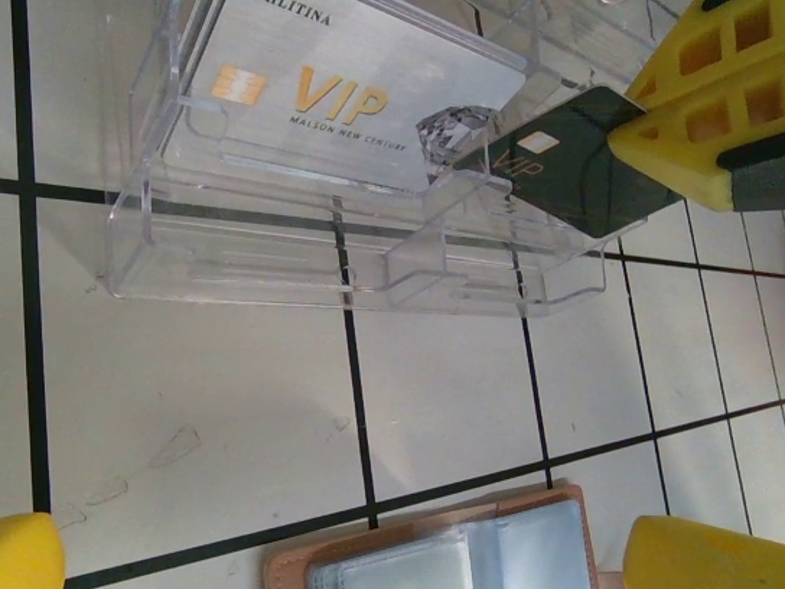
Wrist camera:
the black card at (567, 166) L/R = right
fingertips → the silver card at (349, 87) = 4.1 inches
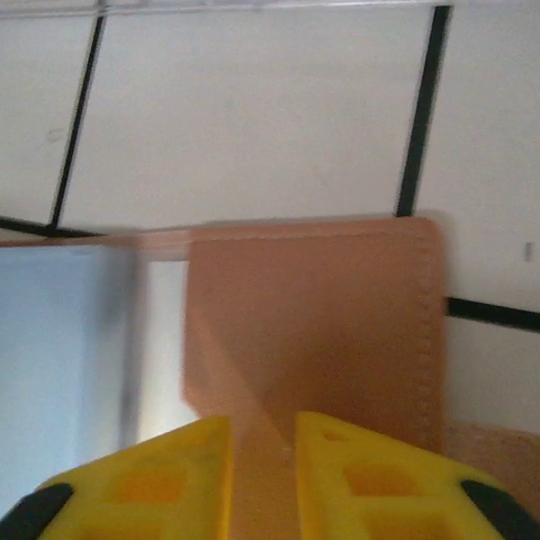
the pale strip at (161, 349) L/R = left
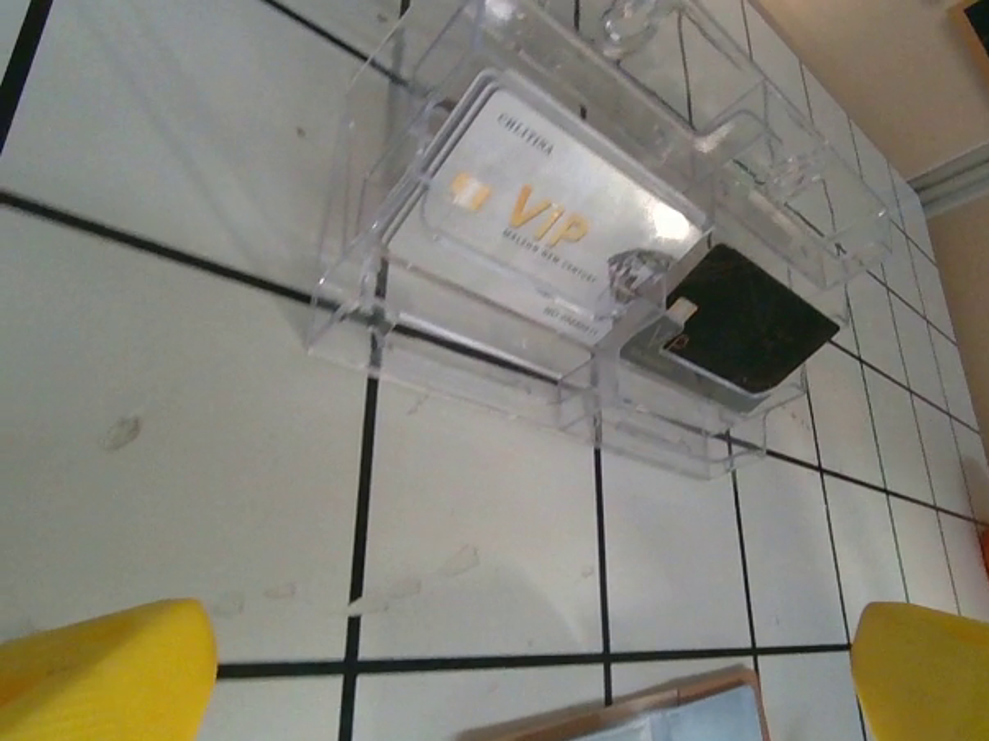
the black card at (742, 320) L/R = right
